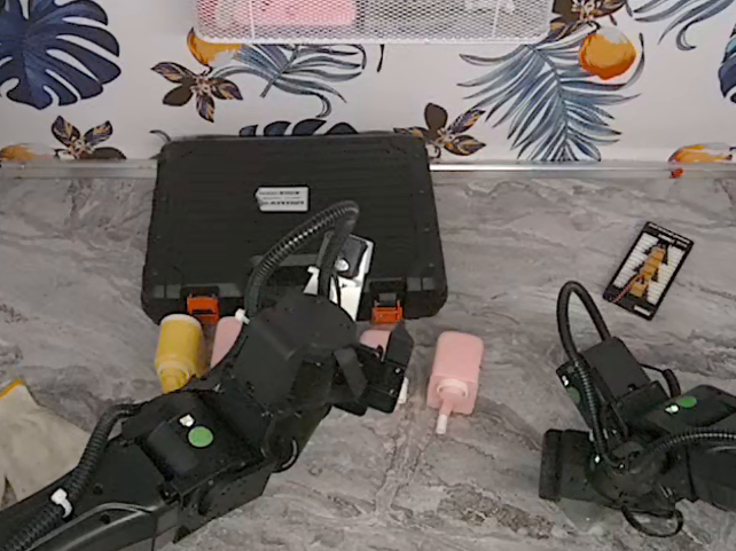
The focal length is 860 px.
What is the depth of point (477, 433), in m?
0.98
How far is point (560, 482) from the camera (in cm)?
80.8
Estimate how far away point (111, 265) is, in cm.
113.7
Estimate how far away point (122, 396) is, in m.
1.01
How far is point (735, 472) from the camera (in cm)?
58.8
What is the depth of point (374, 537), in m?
0.90
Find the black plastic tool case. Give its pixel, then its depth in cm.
(216, 202), 110.9 cm
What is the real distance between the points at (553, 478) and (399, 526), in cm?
18.1
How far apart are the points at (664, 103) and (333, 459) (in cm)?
68.6
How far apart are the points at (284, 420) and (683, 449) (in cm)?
28.8
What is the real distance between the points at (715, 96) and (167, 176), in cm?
76.1
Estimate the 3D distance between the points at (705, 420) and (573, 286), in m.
0.19
